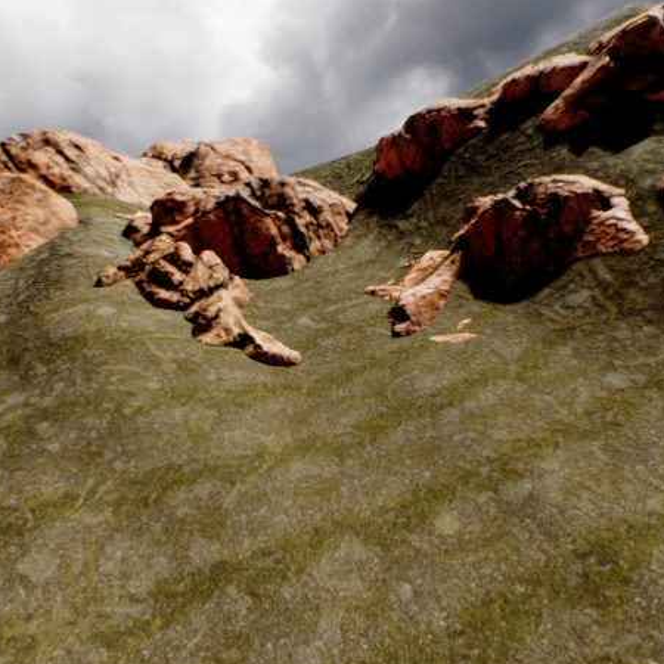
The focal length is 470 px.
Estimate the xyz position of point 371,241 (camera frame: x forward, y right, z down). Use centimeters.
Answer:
(2753, 232, -533)

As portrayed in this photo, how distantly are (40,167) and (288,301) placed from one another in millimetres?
38519

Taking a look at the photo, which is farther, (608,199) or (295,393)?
(608,199)

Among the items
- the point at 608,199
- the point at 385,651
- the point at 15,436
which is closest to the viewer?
the point at 385,651

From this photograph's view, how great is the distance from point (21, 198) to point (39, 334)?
14137 mm

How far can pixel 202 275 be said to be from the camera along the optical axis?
22.6m

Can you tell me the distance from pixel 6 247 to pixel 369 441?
80.7ft

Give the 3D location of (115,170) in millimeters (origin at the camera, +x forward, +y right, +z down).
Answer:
(52695, -23939, -17978)

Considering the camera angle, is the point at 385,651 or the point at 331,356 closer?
the point at 385,651

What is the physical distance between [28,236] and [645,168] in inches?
1235

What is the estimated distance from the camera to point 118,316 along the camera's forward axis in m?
19.3

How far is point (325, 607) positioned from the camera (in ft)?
32.6

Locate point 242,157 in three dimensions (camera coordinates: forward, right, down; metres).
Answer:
(60.48, -11.37, -22.45)

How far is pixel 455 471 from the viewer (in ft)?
39.9

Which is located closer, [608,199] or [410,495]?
[410,495]

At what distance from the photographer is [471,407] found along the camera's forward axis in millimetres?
13951

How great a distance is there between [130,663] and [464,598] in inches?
269

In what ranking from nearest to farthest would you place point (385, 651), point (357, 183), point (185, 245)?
point (385, 651) → point (185, 245) → point (357, 183)

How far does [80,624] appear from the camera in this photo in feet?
34.1

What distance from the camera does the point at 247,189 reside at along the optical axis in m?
29.0

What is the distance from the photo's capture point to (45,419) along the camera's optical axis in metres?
15.3

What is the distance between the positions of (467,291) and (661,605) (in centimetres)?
1299

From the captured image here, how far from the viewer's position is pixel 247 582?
10.7 metres
